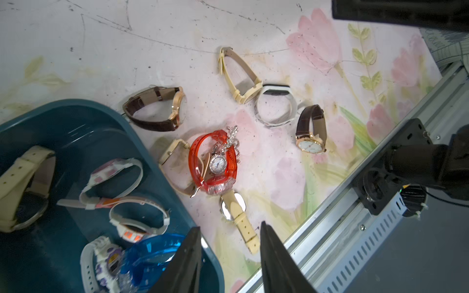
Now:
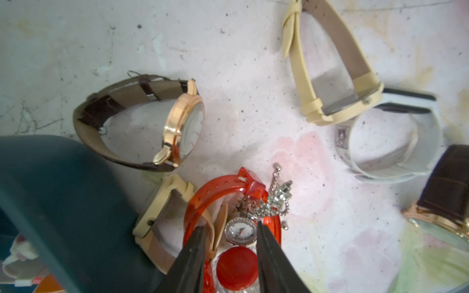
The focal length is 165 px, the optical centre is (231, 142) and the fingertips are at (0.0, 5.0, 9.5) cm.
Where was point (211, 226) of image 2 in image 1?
[201, 162]
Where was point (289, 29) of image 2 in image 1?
[220, 63]
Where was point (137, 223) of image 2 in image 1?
[161, 156]
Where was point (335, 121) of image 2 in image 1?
[246, 97]
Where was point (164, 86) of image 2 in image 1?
[166, 91]
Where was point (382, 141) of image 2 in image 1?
[277, 110]
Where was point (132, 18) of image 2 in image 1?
[145, 63]
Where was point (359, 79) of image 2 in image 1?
[255, 81]
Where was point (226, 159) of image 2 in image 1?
[201, 128]
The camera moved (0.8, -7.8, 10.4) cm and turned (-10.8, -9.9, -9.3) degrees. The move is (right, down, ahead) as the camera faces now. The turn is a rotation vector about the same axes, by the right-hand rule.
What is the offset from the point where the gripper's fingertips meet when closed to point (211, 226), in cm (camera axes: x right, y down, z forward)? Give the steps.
Same point in image 1: (201, 162)
Lens distortion: small
Without the rotation = (201, 162) rotated by (10.8, 9.9, 9.3) degrees = (230, 128)
Shift in y = 128 - 226 = -98 px
Pixels from centre = 128 - 142 = -14 px
Depth = (focal length * move down - pixels from centre * move ahead) / shift = (165 * (-7.8) - (-14) * 10.4) / (-98) = (-1287 - (-145.6)) / (-98) = -1141.4 / (-98) = 11.6 cm
Right of the camera ≈ -1.4 cm
Down from the camera ≈ 5.5 cm
From the fingertips = (right, down, depth) - fingertips = (-1.4, 5.5, 11.6) - (0.0, 5.0, 9.5) = (-1.4, 0.5, 2.1) cm
If I closed now, would that point be between the fingertips? no
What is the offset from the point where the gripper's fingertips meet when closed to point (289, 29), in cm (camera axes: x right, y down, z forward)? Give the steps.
Same point in image 1: (220, 63)
Lens distortion: small
Without the rotation = (220, 63) rotated by (10.8, 9.9, 9.3) degrees = (266, 21)
Shift in x = 266 - 289 = -23 px
Pixels from centre = 266 - 231 = 35 px
Depth = (focal length * move right - pixels from centre * move ahead) / shift = (165 * 0.8 - 35 * 10.4) / (-23) = (132 - 364) / (-23) = -232 / (-23) = 10.1 cm
Right of the camera ≈ 3.6 cm
Down from the camera ≈ -6.5 cm
From the fingertips = (right, down, depth) - fingertips = (3.6, -6.5, 10.1) - (0.0, 5.0, 9.5) = (3.6, -11.5, 0.6) cm
If I closed now, would that point be between the fingertips? no
